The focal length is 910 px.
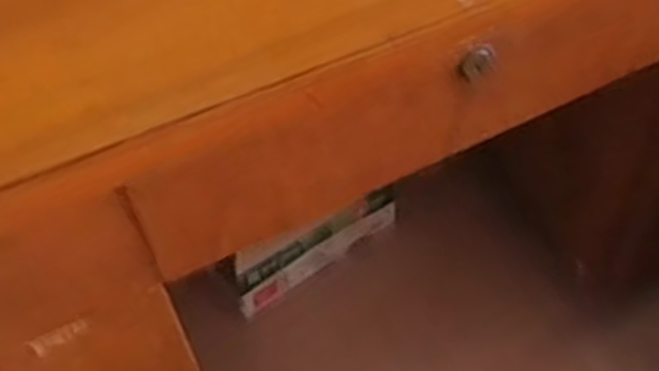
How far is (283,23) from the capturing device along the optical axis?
0.472 meters

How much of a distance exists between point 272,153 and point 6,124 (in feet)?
0.563

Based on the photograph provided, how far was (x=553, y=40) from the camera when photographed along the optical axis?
618 mm

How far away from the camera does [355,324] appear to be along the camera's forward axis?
125.9 centimetres

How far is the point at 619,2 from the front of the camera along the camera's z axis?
2.018 ft

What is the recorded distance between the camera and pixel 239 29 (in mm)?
465

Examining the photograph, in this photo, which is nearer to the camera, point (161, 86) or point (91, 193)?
point (161, 86)

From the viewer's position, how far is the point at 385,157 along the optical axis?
2.073ft

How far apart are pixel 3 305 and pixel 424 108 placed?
284 millimetres

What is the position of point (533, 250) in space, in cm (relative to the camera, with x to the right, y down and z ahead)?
(28.7, 9.2, 125.4)

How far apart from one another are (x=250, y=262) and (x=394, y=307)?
0.209 meters

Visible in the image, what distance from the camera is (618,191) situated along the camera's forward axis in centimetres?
97.7

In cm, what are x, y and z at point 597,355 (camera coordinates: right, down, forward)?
(37.6, 24.0, 123.8)

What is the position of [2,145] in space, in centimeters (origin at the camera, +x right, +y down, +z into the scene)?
(-15.5, -1.9, 46.4)

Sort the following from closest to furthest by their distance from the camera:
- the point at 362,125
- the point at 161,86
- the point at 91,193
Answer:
the point at 161,86 → the point at 91,193 → the point at 362,125

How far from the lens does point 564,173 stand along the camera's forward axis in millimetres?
1018

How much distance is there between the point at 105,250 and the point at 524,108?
0.305 meters

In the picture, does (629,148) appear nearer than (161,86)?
No

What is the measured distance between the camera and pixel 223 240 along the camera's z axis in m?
0.625

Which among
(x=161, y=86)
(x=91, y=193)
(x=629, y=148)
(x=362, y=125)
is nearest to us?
(x=161, y=86)

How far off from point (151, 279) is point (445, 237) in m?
0.701

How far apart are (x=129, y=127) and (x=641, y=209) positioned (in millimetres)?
649
